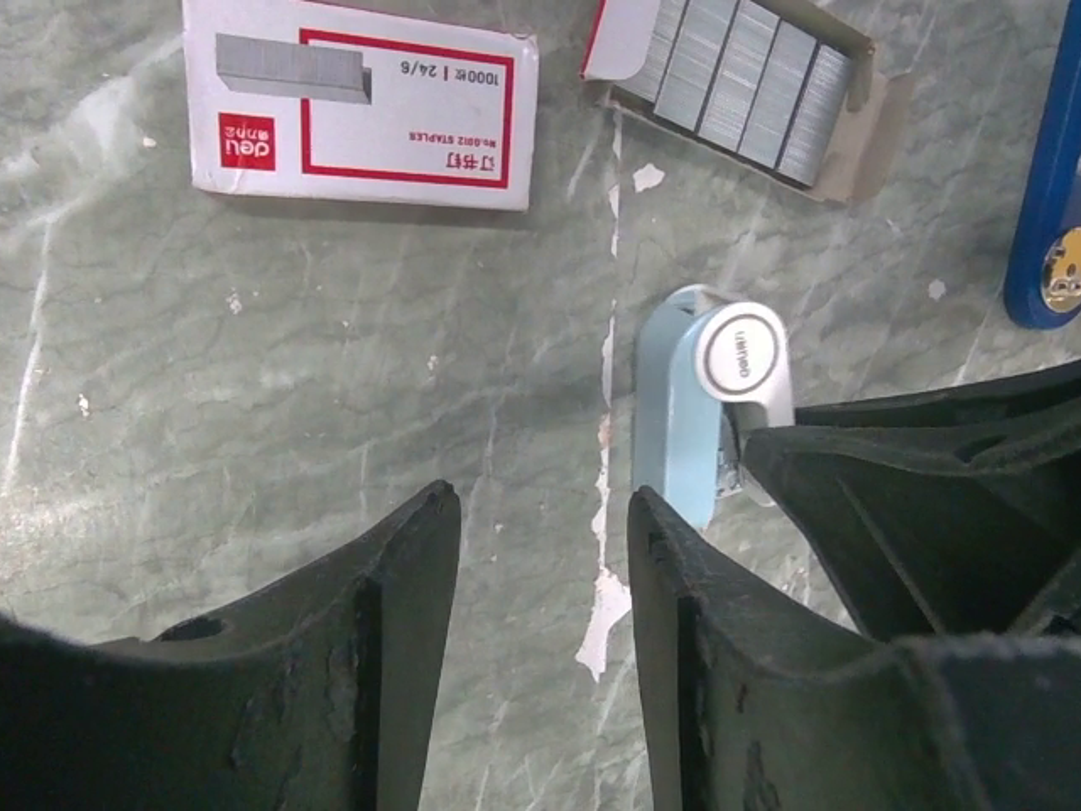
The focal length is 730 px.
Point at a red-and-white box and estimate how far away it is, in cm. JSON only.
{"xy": [355, 105], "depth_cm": 14.6}
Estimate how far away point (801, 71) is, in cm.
19.1
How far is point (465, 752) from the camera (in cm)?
22.1
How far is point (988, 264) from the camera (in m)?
0.24
